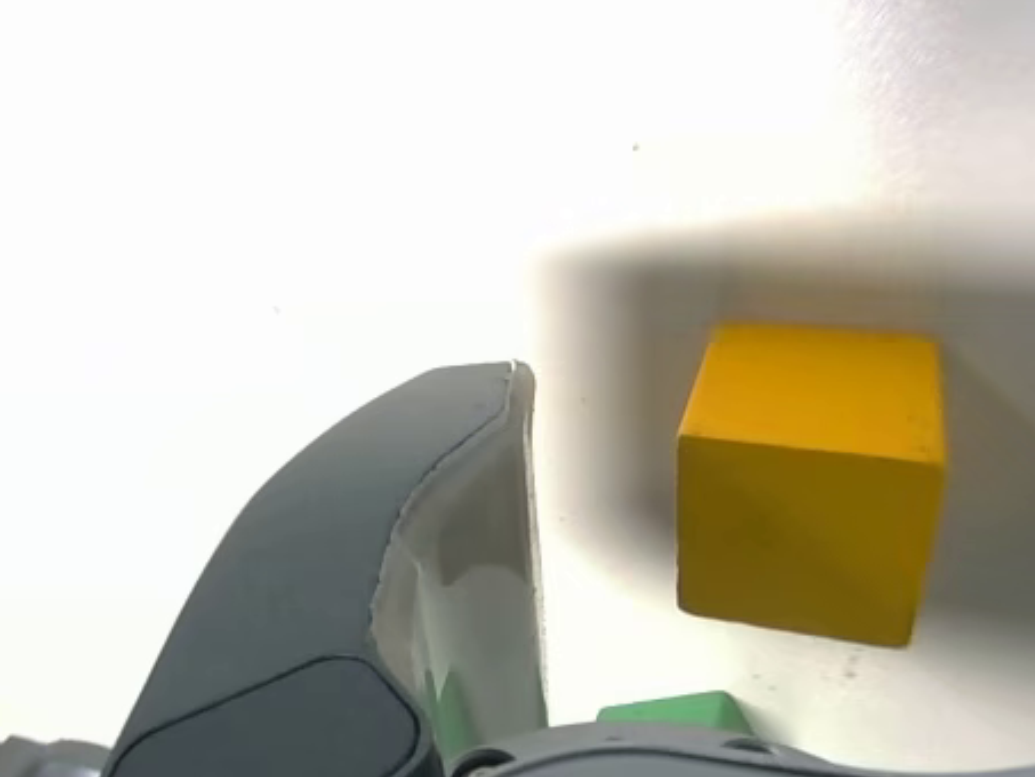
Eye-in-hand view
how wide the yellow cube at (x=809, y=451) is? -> 1.6 inches.
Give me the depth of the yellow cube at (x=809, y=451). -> 5.4 inches.
